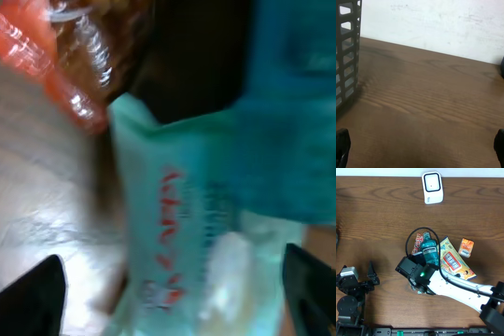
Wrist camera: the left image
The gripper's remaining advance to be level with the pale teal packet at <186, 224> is 1 cm.
